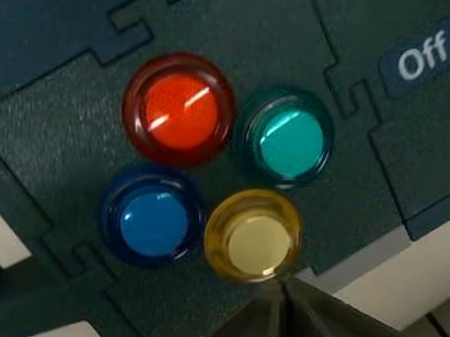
* **viewer distance to the red button located at <179, 111> (centimeters):** 13.5
* **the blue button located at <153, 217> distance from viewpoint (centimeters):** 14.3
* **the red button located at <179, 111> width (centimeters):** 3.2
* **estimated depth of the teal button located at <285, 138> (centimeters):** 14.4
* **breadth of the yellow button located at <253, 237> (centimeters):** 3.3
